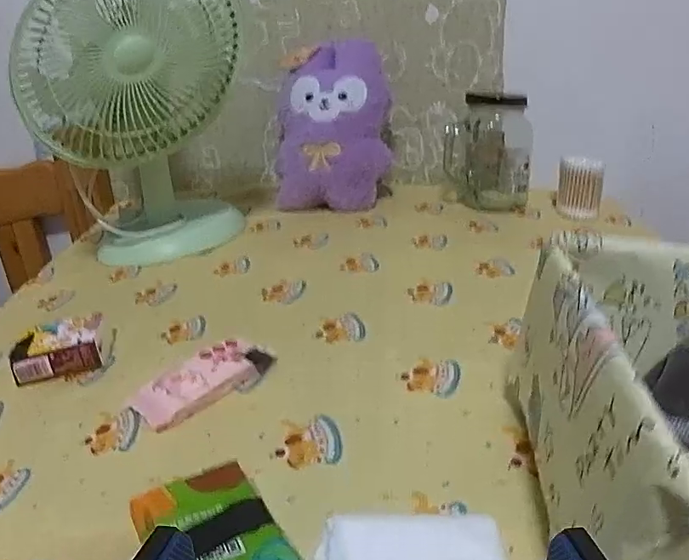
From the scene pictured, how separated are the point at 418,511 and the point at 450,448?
0.149 ft

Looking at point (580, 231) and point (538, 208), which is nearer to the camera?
point (580, 231)

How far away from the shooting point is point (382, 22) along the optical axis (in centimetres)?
64.3

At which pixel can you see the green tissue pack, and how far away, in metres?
(221, 558), 0.168 metres

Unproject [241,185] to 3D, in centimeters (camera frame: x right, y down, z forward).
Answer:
(-14.7, -13.9, 74.2)

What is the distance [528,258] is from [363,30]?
388 millimetres

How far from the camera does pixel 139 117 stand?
435 millimetres

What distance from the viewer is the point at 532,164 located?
0.705 meters

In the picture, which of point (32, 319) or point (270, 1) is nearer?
point (32, 319)

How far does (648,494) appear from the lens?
4.36 inches

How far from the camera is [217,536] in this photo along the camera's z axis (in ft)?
0.586

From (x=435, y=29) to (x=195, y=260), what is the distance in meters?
0.433

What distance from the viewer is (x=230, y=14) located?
449 mm

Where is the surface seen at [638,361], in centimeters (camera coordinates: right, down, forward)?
(15.6, 3.7, 24.6)

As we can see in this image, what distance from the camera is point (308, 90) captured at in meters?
0.615

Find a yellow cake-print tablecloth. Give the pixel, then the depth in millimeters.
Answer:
(374, 362), 327 millimeters

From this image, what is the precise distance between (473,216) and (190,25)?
1.214 ft

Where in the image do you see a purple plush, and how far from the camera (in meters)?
(332, 128), 0.599 meters

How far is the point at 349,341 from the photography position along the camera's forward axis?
0.351 meters

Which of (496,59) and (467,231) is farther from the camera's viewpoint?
(496,59)
